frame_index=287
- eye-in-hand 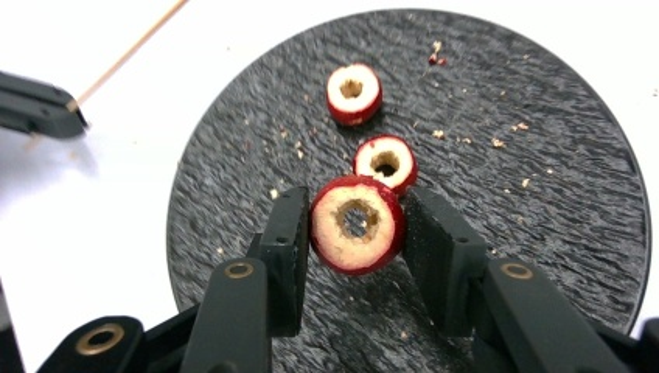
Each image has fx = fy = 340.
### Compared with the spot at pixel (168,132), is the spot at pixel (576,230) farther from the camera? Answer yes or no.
no

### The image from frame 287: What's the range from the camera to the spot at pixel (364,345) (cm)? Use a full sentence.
Looking through the camera, the spot at pixel (364,345) is about 14.1 centimeters away.

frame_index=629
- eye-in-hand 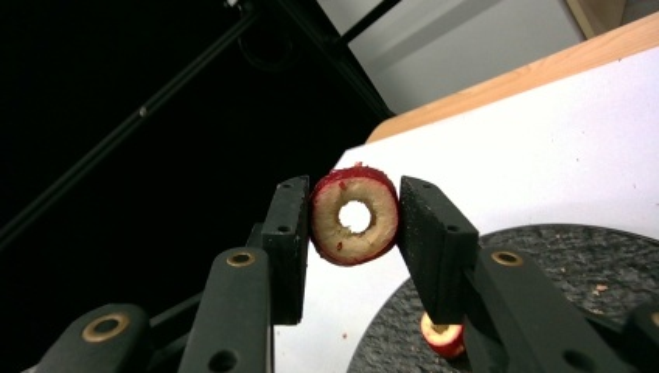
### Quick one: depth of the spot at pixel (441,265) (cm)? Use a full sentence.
In this image, the depth of the spot at pixel (441,265) is roughly 7.7 centimeters.

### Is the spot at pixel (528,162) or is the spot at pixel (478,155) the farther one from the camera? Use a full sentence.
Of the spot at pixel (528,162) and the spot at pixel (478,155), the one sitting further away is the spot at pixel (478,155).

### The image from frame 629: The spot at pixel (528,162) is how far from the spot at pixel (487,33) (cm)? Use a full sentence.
The segment joining the spot at pixel (487,33) and the spot at pixel (528,162) has a length of 126.6 centimeters.

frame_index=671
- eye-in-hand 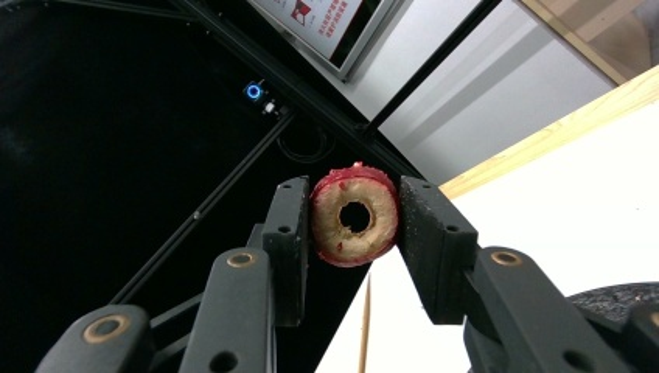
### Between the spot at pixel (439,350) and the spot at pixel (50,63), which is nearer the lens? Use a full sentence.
Of the spot at pixel (50,63) and the spot at pixel (439,350), the shallower in depth is the spot at pixel (439,350).

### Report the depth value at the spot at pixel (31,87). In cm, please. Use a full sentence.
The camera is separated from the spot at pixel (31,87) by 114.7 centimeters.

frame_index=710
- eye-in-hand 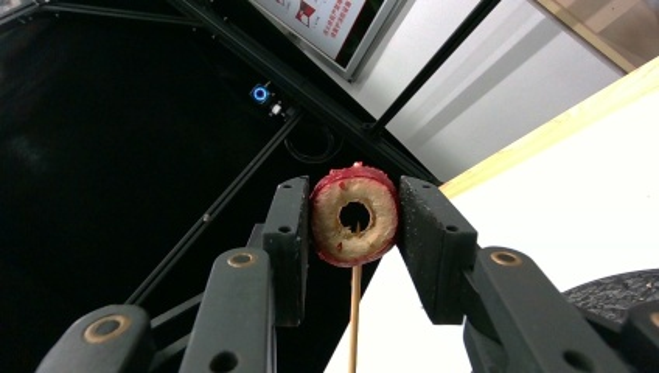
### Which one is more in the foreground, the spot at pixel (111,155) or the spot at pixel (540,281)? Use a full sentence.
Weighing the spot at pixel (111,155) against the spot at pixel (540,281) for camera distance, the nearer is the spot at pixel (540,281).

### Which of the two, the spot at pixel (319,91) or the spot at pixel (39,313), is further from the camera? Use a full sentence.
Ranking the spot at pixel (319,91) and the spot at pixel (39,313) by depth, the farther comes out as the spot at pixel (319,91).

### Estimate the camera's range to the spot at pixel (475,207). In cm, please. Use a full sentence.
Looking through the camera, the spot at pixel (475,207) is about 41.9 centimeters away.

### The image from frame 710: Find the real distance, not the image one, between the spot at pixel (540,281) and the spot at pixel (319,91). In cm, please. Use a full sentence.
The straight-line distance between the spot at pixel (540,281) and the spot at pixel (319,91) is 149.3 centimeters.

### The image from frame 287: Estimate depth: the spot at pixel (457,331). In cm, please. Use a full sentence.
The distance between the lens and the spot at pixel (457,331) is 7.6 centimeters.

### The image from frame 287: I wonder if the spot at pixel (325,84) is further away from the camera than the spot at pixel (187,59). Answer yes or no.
no

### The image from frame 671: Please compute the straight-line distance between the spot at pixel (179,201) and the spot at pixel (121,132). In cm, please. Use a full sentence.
The distance of the spot at pixel (179,201) from the spot at pixel (121,132) is about 32.5 centimeters.

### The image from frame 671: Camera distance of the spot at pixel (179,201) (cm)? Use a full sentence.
The distance between the lens and the spot at pixel (179,201) is 123.9 centimeters.

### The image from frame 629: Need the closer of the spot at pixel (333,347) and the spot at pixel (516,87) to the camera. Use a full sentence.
Of the spot at pixel (333,347) and the spot at pixel (516,87), the lower depth value goes to the spot at pixel (333,347).

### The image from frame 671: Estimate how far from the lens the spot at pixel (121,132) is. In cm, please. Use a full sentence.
Relative to the camera, the spot at pixel (121,132) sits at a depth of 122.5 centimeters.

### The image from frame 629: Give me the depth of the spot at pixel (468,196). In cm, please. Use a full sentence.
The spot at pixel (468,196) lies at roughly 30.4 centimeters from the camera.

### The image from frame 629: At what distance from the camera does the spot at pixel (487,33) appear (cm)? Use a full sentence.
The camera's distance to the spot at pixel (487,33) comes out to 130.7 centimeters.

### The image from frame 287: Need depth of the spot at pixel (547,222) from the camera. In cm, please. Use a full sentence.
The camera is separated from the spot at pixel (547,222) by 13.9 centimeters.

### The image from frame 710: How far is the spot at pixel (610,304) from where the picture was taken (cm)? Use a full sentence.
The depth of the spot at pixel (610,304) is 17.5 centimeters.

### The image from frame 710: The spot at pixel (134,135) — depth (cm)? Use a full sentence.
The spot at pixel (134,135) sits 124.9 centimeters from the camera.

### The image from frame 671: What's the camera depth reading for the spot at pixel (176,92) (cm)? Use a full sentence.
The distance between the lens and the spot at pixel (176,92) is 135.2 centimeters.

